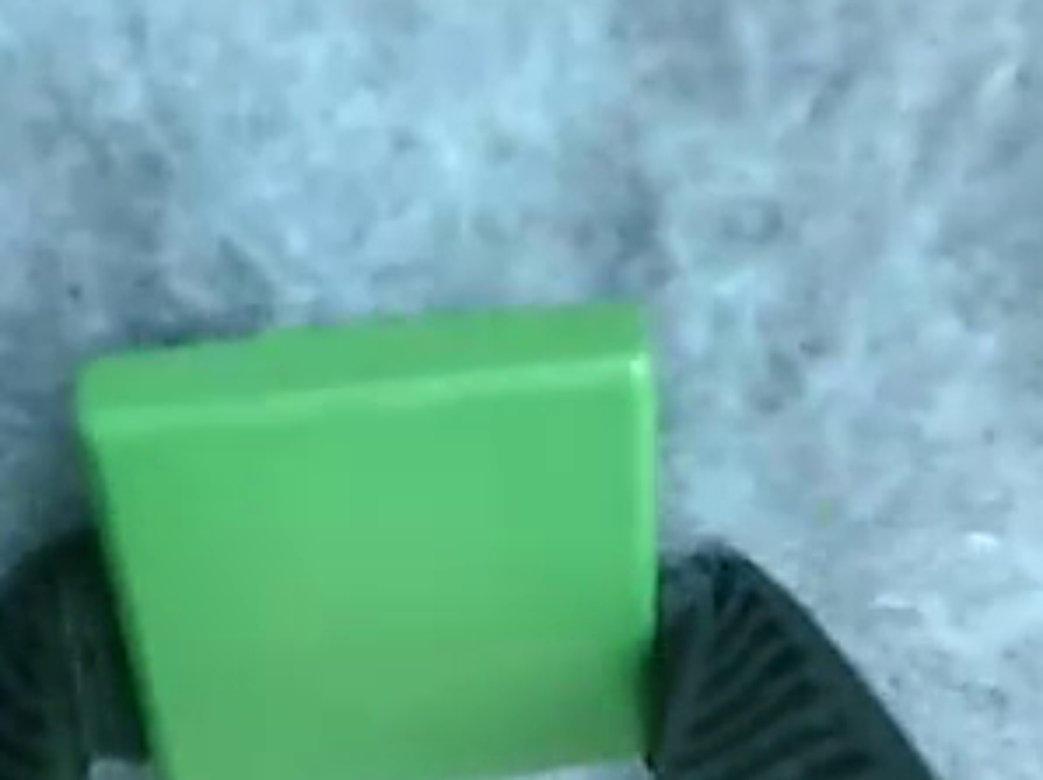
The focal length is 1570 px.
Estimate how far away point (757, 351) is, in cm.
11.7
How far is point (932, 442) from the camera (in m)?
0.119
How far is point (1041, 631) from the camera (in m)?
0.125
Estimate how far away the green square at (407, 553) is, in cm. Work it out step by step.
Physical span ~ 3.5 cm
Edges: (118, 586), (653, 526)
Span in pixels = sqrt((653 - 118)**2 + (586 - 526)**2) = 538 px
Depth = focal length * physical span / span in pixels = 1570 * 3.5 / 538 = 10.2 cm
